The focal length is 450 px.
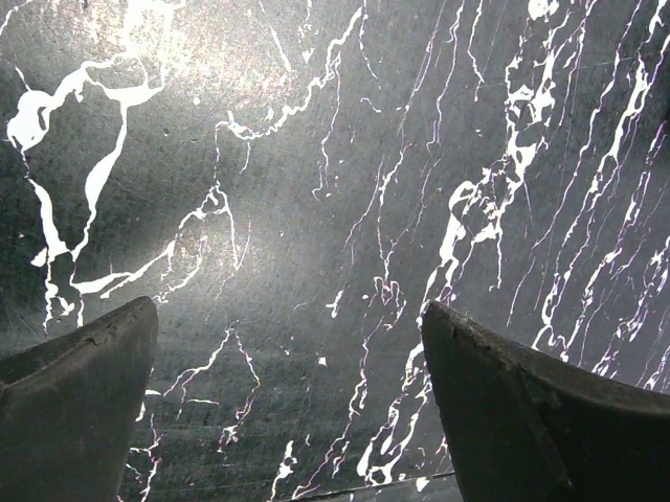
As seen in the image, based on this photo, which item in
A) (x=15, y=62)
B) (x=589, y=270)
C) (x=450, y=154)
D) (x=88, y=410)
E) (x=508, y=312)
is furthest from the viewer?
(x=589, y=270)

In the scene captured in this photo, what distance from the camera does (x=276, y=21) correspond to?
0.587ft

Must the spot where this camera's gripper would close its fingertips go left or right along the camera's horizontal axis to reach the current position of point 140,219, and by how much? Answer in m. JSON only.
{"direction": "left", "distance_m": 0.062}

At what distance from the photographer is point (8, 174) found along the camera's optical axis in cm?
14.4

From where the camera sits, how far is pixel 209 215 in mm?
189

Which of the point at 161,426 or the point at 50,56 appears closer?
the point at 50,56

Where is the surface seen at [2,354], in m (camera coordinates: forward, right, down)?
(0.160, -0.127, 0.039)

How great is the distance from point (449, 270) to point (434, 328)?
0.153 m

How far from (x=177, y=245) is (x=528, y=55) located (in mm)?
218

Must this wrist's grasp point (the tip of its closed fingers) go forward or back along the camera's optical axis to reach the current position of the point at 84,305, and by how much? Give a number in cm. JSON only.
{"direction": "forward", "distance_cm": 2.4}

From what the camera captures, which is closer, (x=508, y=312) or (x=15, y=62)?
(x=15, y=62)

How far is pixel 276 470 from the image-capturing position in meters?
0.261

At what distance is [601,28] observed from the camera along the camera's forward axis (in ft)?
0.950

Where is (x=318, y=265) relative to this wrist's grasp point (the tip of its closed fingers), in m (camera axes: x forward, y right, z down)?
(0.081, 0.007, -0.012)

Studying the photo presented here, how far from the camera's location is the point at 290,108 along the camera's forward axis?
19.4cm

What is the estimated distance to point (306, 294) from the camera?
23.1 centimetres

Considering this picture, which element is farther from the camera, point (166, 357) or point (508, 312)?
point (508, 312)

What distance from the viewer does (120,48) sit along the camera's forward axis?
0.498 feet

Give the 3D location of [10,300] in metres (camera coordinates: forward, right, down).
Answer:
(0.156, -0.120, 0.018)

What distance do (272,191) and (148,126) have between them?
6.0 cm

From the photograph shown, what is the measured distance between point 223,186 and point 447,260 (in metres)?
0.152

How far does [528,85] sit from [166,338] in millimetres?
241

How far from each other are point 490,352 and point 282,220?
12.8 cm

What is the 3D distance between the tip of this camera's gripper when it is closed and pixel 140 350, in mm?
47

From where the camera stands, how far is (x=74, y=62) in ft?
0.477

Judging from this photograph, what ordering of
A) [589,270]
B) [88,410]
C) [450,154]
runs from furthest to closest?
[589,270] > [450,154] > [88,410]

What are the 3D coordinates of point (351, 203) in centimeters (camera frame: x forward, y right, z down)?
(22.8, 0.8, -2.4)
